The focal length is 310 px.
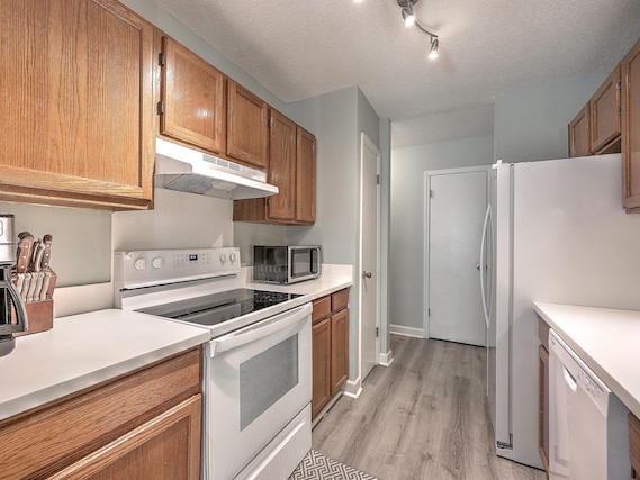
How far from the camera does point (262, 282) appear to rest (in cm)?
223

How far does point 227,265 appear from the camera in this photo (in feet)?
6.48

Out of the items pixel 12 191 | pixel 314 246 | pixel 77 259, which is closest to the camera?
pixel 12 191

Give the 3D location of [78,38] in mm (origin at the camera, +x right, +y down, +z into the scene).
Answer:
(-818, -680, 1016)

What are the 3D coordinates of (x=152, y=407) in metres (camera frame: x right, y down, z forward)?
(-0.51, 0.51, 0.92)

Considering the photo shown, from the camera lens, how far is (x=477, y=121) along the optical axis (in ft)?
10.7

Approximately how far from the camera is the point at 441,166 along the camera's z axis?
3835 mm

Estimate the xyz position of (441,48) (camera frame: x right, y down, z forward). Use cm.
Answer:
(76, -121, 202)

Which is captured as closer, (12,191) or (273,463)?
(12,191)

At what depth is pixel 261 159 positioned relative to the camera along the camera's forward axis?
1932 millimetres

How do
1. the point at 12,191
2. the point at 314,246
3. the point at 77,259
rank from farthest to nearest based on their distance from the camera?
the point at 314,246 → the point at 77,259 → the point at 12,191

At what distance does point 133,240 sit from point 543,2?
237 cm

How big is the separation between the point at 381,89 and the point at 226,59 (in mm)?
1215

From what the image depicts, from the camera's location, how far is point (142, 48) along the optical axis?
1.24 m

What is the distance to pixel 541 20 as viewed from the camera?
177 centimetres

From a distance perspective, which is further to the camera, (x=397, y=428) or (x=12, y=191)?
(x=397, y=428)

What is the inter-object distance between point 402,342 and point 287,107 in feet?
9.42

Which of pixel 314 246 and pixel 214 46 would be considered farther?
pixel 314 246

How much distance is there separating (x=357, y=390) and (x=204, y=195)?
1848mm

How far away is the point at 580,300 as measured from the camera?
5.42ft

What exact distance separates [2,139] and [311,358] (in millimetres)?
1581

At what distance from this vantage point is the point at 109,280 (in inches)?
54.7

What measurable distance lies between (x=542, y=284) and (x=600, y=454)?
94 cm
